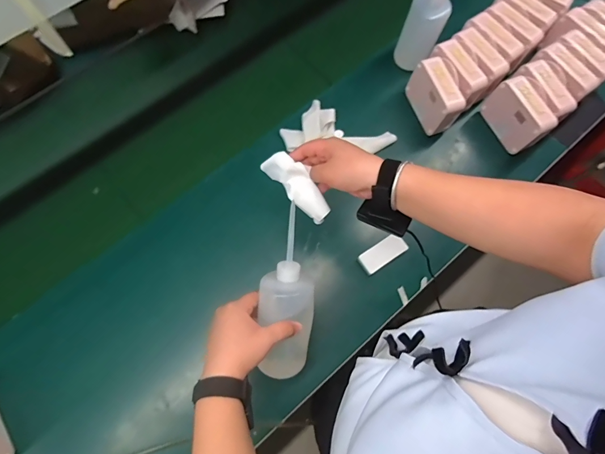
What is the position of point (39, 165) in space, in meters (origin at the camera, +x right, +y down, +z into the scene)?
(-0.666, -0.154, 0.881)

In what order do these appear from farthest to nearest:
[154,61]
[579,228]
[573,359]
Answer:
[154,61], [579,228], [573,359]

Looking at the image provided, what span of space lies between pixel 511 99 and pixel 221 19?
65.9 centimetres

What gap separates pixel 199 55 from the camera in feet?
2.795

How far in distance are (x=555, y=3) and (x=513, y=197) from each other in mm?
619

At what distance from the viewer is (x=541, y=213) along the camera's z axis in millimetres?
349

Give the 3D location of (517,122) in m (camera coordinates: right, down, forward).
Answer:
(0.411, -0.200, 0.664)

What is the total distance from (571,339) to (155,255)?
2.142 ft

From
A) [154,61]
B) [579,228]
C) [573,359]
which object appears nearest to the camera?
[573,359]

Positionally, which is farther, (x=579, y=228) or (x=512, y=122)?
(x=512, y=122)

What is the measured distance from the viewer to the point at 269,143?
73.2cm

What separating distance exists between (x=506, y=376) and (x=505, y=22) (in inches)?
29.23

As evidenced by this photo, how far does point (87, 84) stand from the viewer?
2.757 ft

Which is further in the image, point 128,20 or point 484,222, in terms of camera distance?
point 128,20

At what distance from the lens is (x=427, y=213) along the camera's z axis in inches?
16.50

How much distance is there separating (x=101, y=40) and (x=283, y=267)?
2.309 feet

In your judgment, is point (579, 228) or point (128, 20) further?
point (128, 20)

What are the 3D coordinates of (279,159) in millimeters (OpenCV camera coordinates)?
(-33, -97, 500)

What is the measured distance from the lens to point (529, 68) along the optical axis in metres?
0.671

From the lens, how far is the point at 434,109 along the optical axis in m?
0.682

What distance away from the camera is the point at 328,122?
713 millimetres

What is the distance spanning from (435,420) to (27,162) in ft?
3.397

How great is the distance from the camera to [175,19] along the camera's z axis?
79.6 cm
